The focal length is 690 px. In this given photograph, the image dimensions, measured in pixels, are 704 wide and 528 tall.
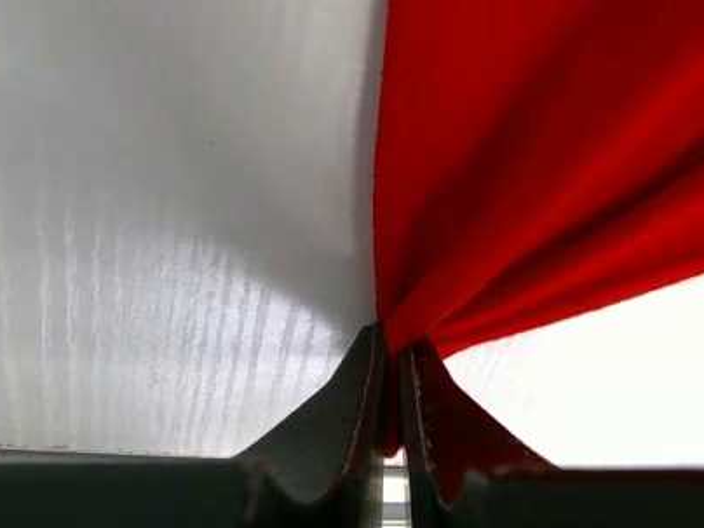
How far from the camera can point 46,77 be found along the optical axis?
11.0cm

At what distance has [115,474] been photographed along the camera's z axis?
0.034 m

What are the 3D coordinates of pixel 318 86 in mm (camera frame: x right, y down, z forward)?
(-6, -30, 116)

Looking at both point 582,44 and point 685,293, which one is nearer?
point 582,44

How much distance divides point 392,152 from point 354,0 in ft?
0.091

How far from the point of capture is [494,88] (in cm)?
12.0

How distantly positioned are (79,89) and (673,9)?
3.98 inches

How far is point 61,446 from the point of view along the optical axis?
0.155 metres

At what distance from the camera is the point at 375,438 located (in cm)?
8.5

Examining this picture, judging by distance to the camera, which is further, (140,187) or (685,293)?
(685,293)

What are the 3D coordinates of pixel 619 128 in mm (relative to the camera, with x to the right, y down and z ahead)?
(50, -25, 123)

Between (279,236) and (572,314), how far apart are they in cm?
6.7

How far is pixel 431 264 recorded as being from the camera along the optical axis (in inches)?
5.41

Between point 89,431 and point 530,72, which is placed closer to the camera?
point 530,72

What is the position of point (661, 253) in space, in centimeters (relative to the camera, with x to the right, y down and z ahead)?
(6.7, -0.2, 14.3)

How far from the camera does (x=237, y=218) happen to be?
0.128 meters

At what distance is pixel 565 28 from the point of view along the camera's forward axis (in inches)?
4.56

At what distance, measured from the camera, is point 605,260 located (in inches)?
5.55

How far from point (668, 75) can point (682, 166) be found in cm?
2.1

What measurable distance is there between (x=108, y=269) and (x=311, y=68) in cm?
5.4

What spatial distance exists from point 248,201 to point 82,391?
2.24 inches
